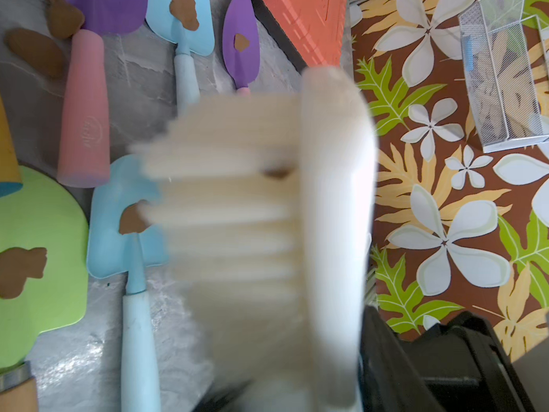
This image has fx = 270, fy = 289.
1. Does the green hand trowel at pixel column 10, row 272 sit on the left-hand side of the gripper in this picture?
Yes
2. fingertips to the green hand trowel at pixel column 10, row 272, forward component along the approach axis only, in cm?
About 5.1 cm.
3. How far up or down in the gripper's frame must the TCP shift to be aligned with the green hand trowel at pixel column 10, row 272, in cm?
2.9 cm down.
